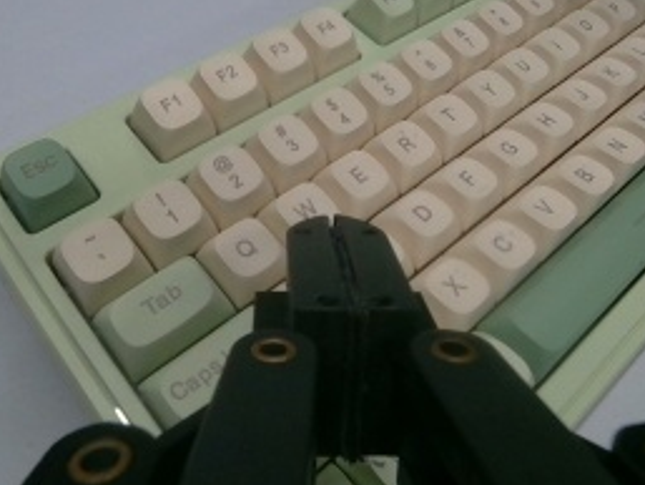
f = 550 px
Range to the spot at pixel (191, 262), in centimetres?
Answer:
About 12.3 cm from the camera.
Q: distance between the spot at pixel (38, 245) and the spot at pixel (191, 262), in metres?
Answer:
Approximately 0.038 m.
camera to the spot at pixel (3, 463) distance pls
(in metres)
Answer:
About 0.123 m from the camera.
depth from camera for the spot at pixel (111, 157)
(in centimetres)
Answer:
Close to 14.1 cm.
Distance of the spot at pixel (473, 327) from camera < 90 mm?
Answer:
no
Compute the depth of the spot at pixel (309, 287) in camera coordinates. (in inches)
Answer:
Depth: 3.1 in.
